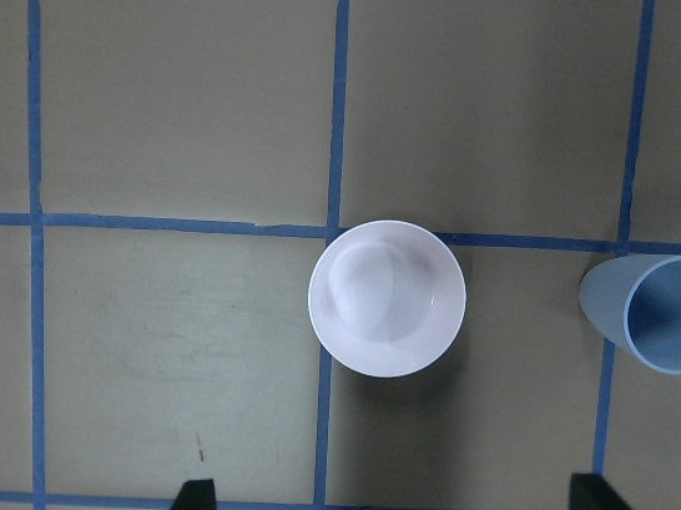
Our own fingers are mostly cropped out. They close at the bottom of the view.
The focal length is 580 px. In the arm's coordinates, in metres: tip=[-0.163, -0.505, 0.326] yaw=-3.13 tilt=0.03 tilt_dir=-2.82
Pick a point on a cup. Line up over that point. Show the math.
Cup: pixel (669, 309)
Spot straight below the gripper: (350, 311)
Error right in the picture ~ 0.242 m
Error up in the picture ~ 0.001 m
Picture right, in the arm's axes = (cos(yaw), sin(yaw)) = (cos(-3.13), sin(-3.13)) = (-1.000, -0.012)
Picture up, in the arm's axes = (-sin(yaw), cos(yaw)) = (0.012, -1.000)
Move = error right * picture right + error up * picture up = 0.242 * (-1.000, -0.012) + 0.001 * (0.012, -1.000) = (-0.242, -0.004) m
Goal = tip + move = (-0.163, -0.505) + (-0.242, -0.004) = (-0.405, -0.509) m
Length of the move = sqrt((-0.242)**2 + (-0.004)**2) = 0.242 m
Lined up to begin with (within 0.02 m)? 0.242 >= 0.02, so no
